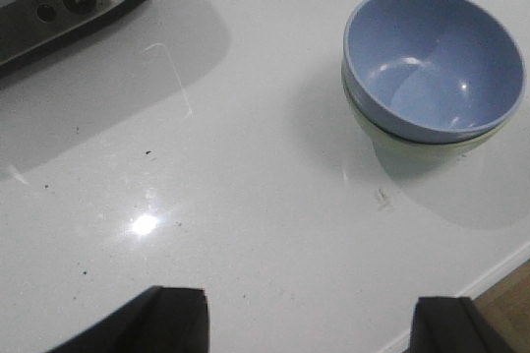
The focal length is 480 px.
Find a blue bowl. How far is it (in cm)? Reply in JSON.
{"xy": [434, 69], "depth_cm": 40.2}
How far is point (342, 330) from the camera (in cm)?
33.9
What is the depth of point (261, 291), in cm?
35.4
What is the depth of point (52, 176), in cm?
40.4
